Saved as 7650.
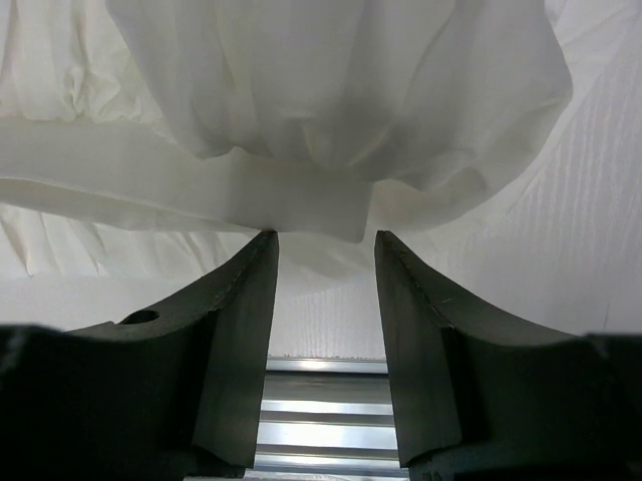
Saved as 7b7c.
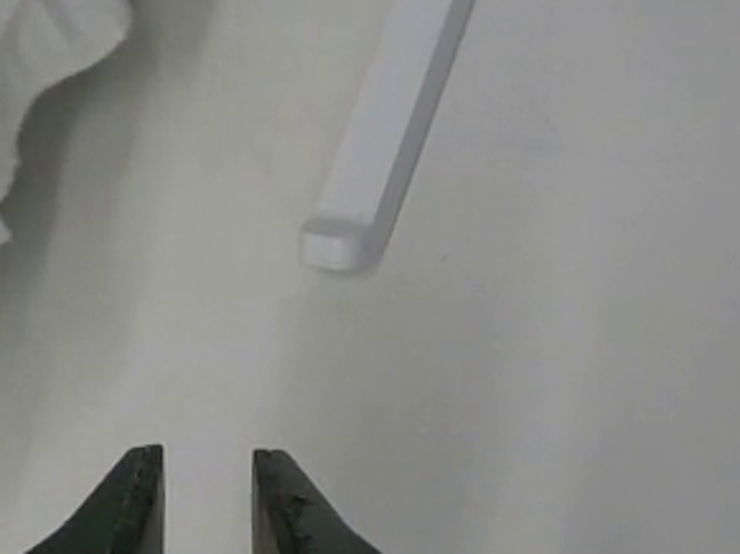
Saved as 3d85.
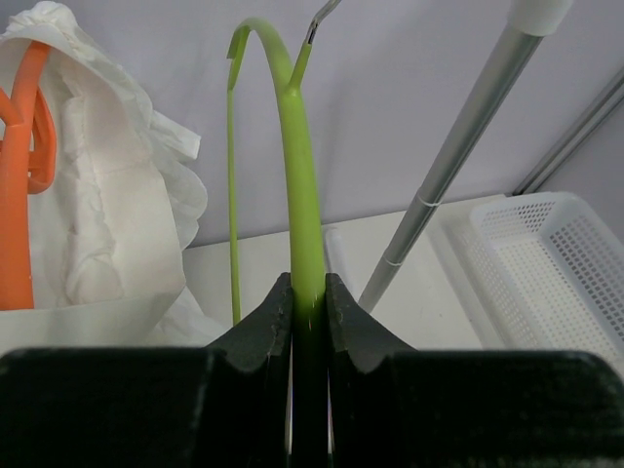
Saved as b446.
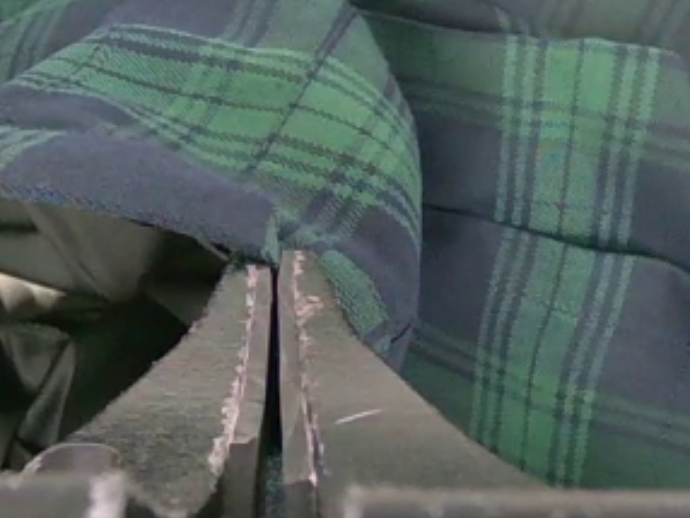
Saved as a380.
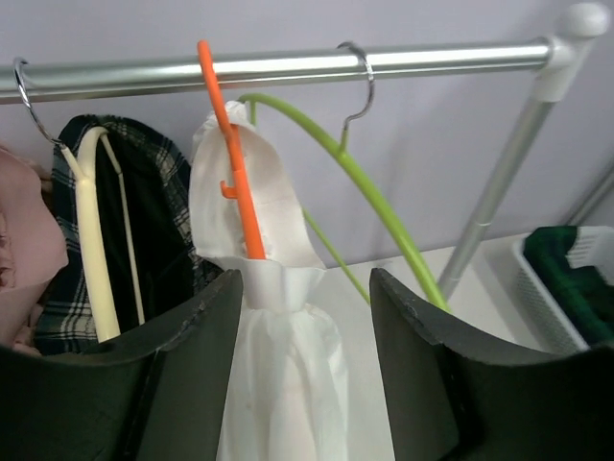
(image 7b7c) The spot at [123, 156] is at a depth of 51.1 centimeters.
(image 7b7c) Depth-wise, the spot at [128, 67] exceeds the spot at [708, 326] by 11.6 centimeters.
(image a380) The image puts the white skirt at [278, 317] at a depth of 21.3 centimeters.
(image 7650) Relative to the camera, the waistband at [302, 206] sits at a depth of 17.4 centimeters.
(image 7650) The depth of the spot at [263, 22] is 14.4 centimeters.
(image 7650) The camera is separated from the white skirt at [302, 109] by 15.5 centimeters.
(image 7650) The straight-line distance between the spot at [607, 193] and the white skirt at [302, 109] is 15.0 centimeters.
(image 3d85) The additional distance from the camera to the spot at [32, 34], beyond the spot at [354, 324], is 10.0 centimeters.
